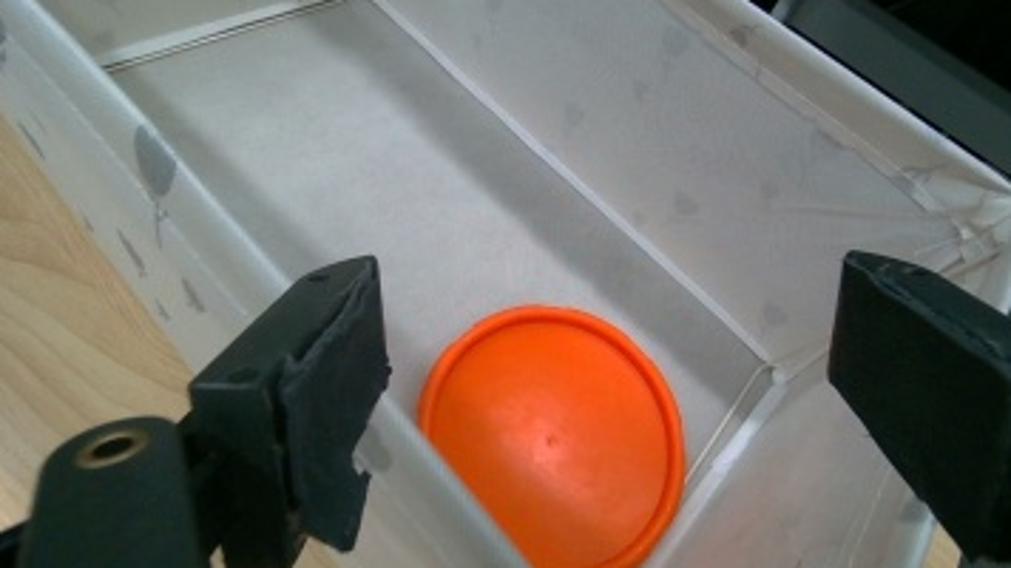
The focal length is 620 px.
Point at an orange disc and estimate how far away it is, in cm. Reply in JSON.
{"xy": [549, 418], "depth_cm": 33.8}
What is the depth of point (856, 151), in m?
0.316
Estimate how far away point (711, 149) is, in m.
0.377
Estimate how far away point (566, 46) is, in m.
0.412
